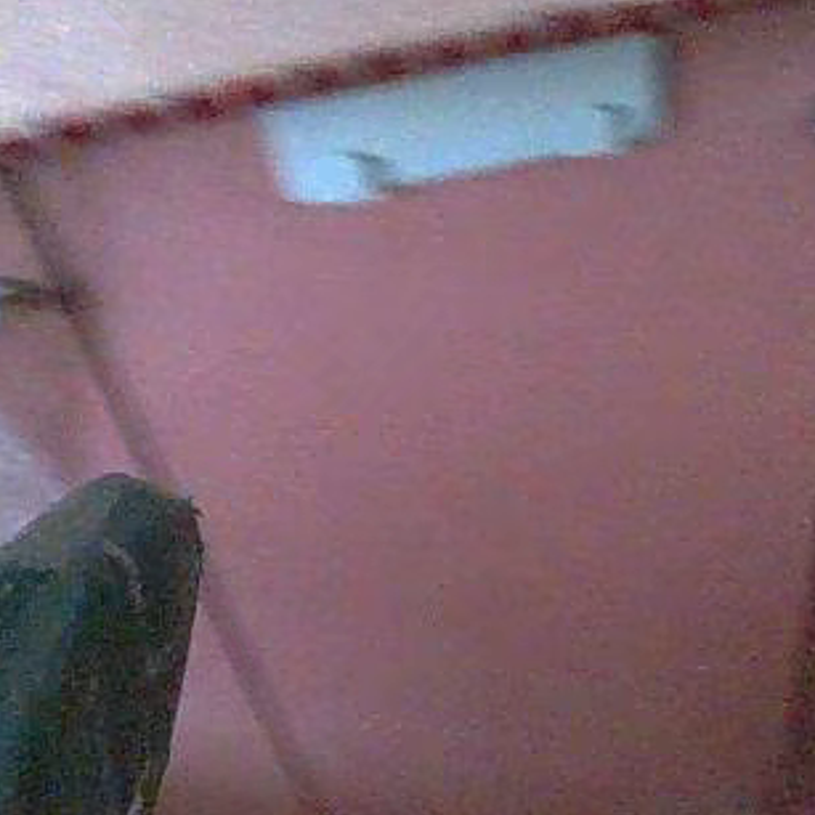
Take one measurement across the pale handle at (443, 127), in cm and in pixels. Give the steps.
True span ≈ 15.4 cm
Edge pixels: (272, 160), (666, 85)
Span in the image = √((666 − 272)² + (160 − 85)²) = 401 px
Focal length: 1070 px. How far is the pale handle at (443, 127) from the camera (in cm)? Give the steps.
Distance = focal length × true span ÷ span in the image = 1070 × 15.4 ÷ 401 = 41.1 cm
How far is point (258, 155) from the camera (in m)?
0.407
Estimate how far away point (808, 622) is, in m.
0.703
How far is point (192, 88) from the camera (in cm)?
35.8
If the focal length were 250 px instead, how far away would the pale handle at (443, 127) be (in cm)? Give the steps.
Distance = focal length × true span ÷ span in the image = 250 × 15.4 ÷ 401 = 9.6 cm
